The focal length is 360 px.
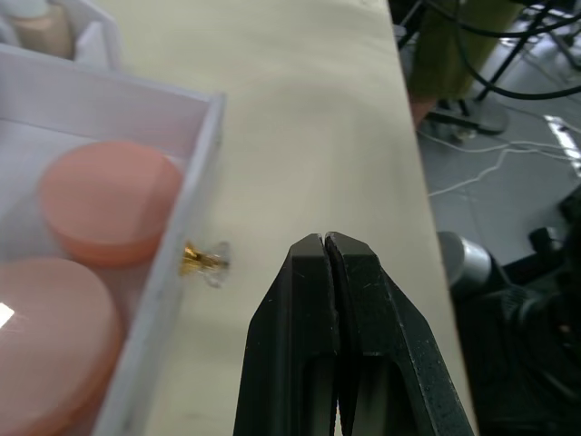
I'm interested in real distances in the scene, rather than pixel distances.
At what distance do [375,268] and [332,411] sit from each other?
0.091ft

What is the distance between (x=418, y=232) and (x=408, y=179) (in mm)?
61

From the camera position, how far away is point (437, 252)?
28.1 cm

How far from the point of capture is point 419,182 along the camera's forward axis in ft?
1.079

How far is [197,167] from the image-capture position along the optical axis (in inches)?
5.57

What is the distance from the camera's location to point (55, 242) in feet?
0.546

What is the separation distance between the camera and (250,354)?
0.060 meters

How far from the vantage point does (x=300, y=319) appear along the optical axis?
0.062 meters

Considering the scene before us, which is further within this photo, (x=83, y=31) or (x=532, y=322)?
(x=532, y=322)

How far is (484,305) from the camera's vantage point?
0.391m

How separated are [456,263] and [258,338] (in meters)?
0.423

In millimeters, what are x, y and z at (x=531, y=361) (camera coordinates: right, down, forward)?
(225, 135, 328)

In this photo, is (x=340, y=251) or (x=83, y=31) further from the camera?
(x=83, y=31)

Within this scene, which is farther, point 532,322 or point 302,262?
point 532,322

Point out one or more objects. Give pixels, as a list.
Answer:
- gold drawer knob (202, 261)

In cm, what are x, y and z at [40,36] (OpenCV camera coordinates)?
(-15.5, -11.1, 22.0)

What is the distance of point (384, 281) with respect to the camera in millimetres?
71

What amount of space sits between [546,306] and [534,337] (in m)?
0.033
